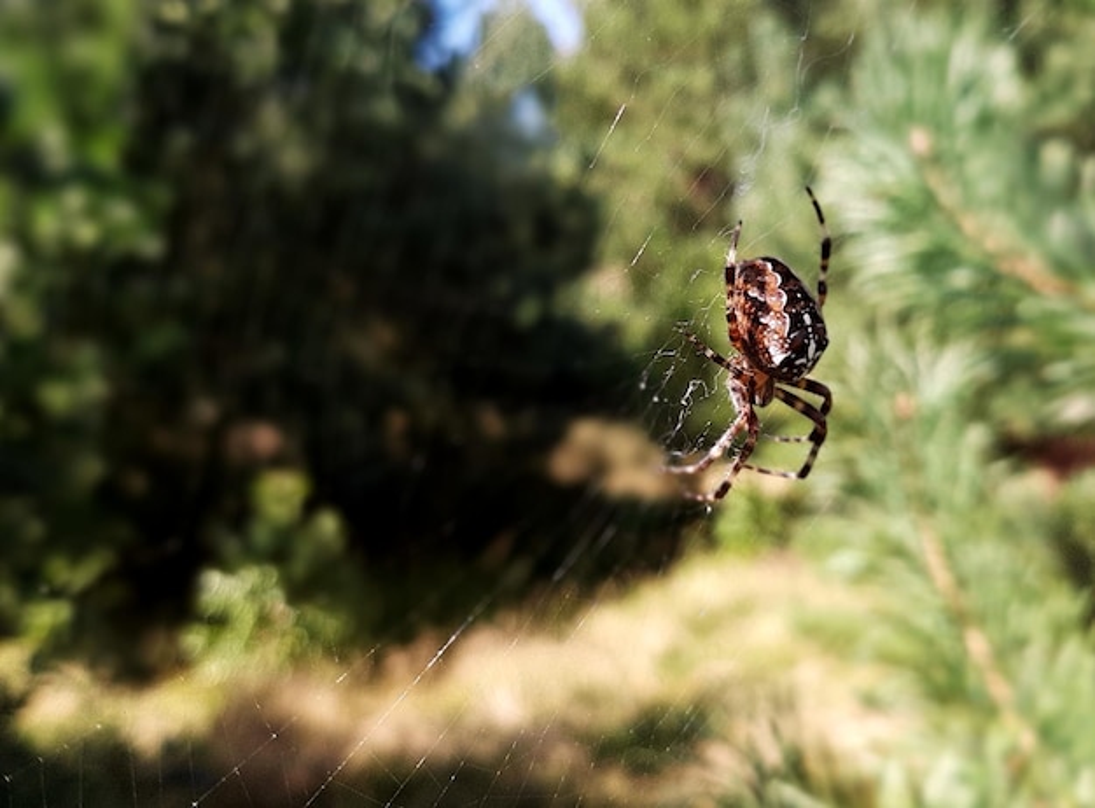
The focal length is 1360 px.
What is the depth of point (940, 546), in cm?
9.9
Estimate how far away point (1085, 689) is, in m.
0.087
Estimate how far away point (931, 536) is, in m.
0.100
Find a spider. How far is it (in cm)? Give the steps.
Position in the image: (767, 355)
Edges: (725, 495), (809, 188)
Apparent span = sqrt((809 - 725)^2 + (495 - 188)^2) = 318 px
True span ≈ 3.1 cm
Distance from the camera = focal length * true span / apparent span = 1360 * 3.1 / 318 = 13.3 cm
